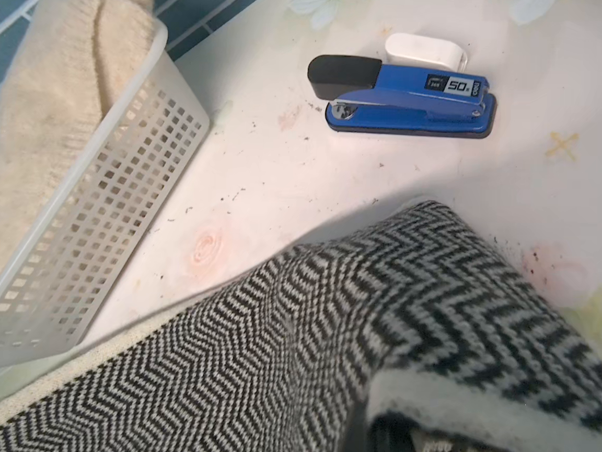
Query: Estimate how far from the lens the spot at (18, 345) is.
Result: 0.37 m.
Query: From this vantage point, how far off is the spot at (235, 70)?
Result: 0.45 m.
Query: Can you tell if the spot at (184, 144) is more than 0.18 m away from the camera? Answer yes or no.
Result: Yes.
